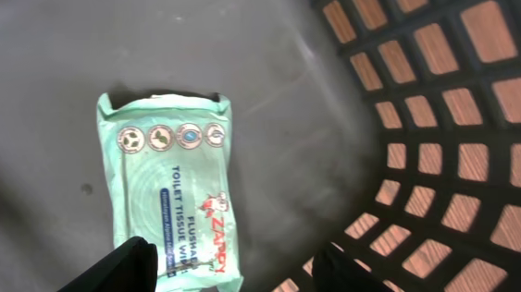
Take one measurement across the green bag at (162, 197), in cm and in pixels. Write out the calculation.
Actual size: about 6.1 cm
Edge pixels: (112, 201), (227, 193)
Apparent size = sqrt((227 - 112)^2 + (201 - 193)^2) = 115 px
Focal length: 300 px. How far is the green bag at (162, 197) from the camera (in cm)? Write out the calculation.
Depth = focal length * actual size / apparent size = 300 * 6.1 / 115 = 15.9 cm
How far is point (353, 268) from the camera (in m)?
0.073
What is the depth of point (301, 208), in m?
0.208
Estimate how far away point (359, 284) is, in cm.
6.6
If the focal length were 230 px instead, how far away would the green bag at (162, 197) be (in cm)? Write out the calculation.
Depth = focal length * actual size / apparent size = 230 * 6.1 / 115 = 12.2 cm
